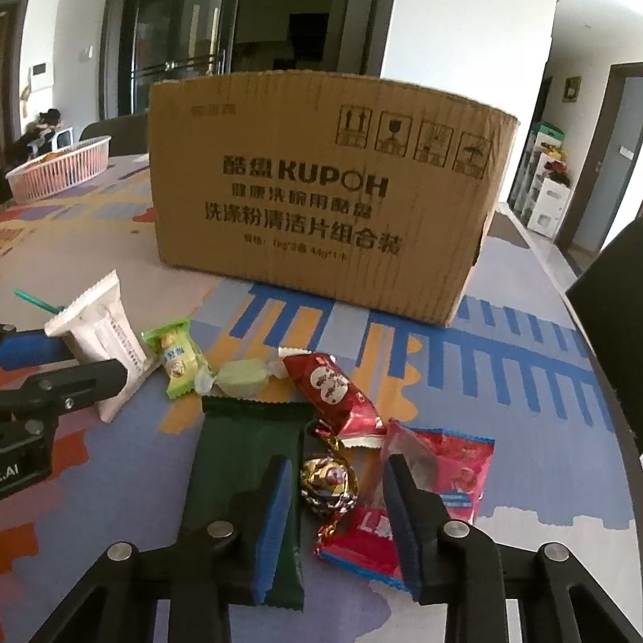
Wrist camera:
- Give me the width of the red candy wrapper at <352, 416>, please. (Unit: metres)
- 0.020 metres
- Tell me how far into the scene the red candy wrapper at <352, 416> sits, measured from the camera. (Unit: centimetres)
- 14.5 centimetres
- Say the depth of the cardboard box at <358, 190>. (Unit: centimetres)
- 17.4 centimetres
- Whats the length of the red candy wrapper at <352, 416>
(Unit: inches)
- 2.4 inches
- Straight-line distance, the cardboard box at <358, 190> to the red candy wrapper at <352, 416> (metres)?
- 0.125 metres
